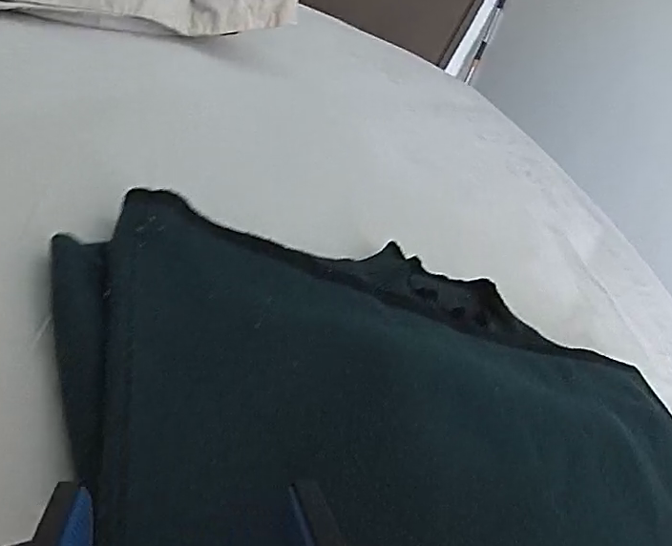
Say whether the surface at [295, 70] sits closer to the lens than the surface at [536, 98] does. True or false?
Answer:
true
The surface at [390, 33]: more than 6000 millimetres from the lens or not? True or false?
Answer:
false
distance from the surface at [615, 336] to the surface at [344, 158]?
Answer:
They're about 336 millimetres apart.
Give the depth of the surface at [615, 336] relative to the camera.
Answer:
576 millimetres from the camera.
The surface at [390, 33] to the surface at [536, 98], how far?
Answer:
The distance is about 791 millimetres.
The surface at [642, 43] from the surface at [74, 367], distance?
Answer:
That's roughly 2172 millimetres.
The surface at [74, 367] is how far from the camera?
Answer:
191 millimetres, roughly.
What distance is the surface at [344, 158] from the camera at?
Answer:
Approximately 536 millimetres.
